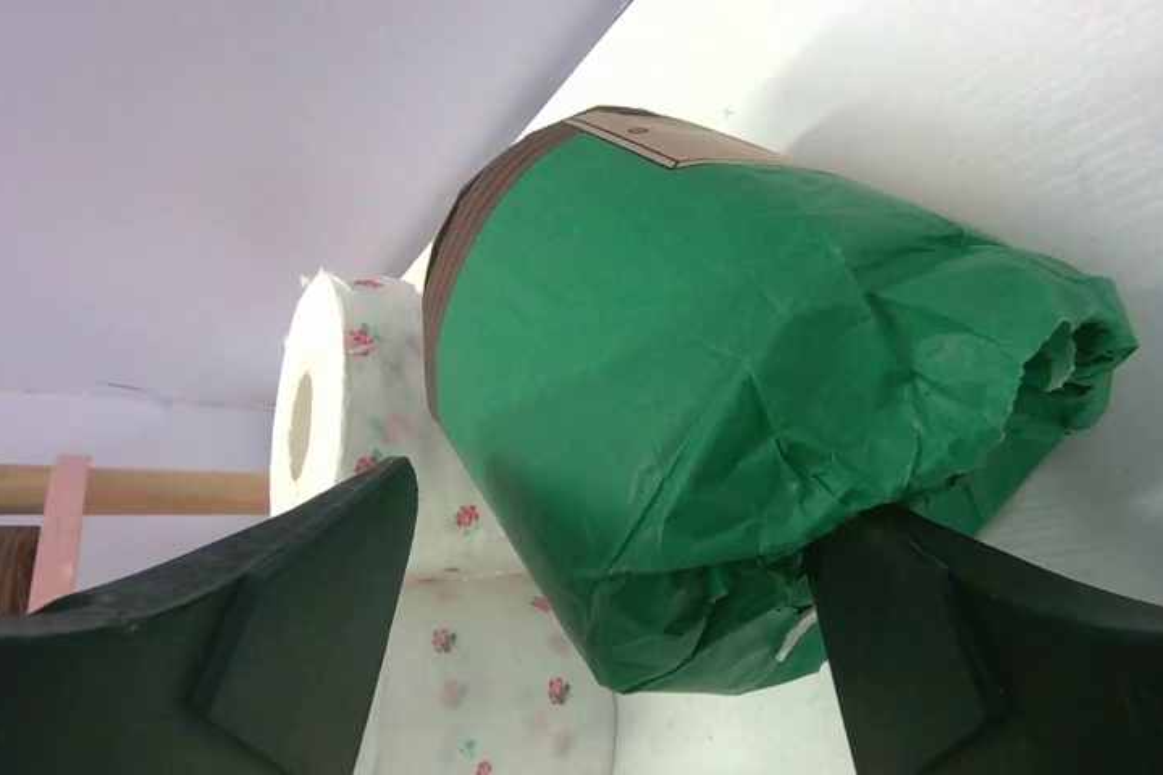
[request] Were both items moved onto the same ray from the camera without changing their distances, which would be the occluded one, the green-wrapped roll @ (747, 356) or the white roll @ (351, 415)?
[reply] The white roll.
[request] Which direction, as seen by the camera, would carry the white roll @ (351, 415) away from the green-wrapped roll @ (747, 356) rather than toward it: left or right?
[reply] Left.
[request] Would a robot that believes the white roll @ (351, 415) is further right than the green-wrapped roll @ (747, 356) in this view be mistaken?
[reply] Yes.
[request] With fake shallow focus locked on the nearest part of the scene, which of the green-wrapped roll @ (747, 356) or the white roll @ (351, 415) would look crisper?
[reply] The green-wrapped roll.
